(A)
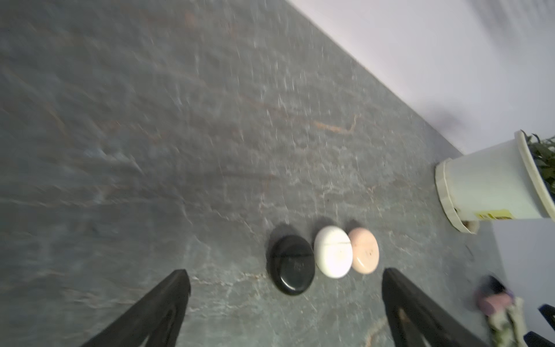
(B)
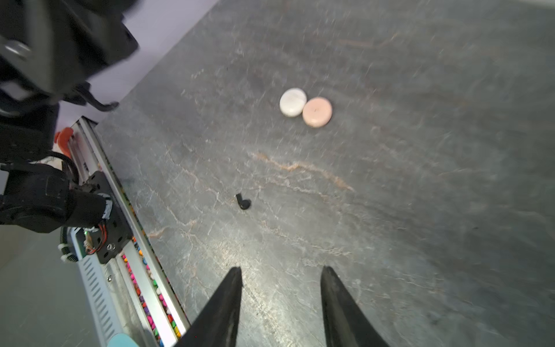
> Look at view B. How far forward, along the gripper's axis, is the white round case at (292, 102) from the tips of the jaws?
299 mm.
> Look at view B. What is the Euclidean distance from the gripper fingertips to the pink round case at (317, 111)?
278 mm.
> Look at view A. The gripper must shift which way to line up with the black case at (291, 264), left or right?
Right.
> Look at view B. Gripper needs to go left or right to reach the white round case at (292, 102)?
Right.
